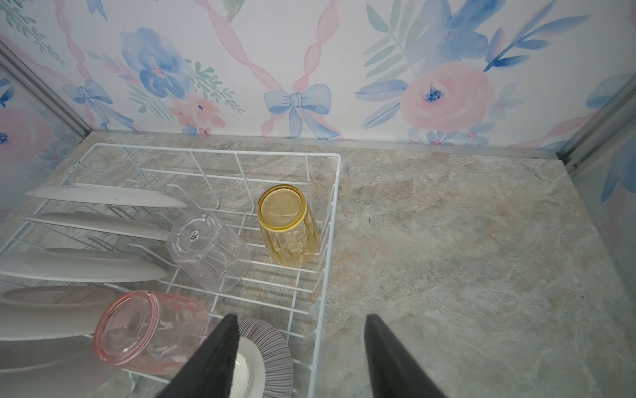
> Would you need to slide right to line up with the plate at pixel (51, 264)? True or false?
False.
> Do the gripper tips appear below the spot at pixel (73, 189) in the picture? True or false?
True.
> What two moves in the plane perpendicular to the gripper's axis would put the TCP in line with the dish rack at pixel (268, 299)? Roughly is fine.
45 mm to the left, 183 mm down.
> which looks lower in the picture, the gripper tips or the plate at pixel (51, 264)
The gripper tips.
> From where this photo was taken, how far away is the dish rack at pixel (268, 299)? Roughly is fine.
328 mm.
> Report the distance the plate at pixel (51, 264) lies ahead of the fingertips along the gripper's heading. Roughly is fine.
120 mm.
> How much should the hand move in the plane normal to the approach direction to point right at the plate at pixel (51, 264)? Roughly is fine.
257 mm to the left, 74 mm down.
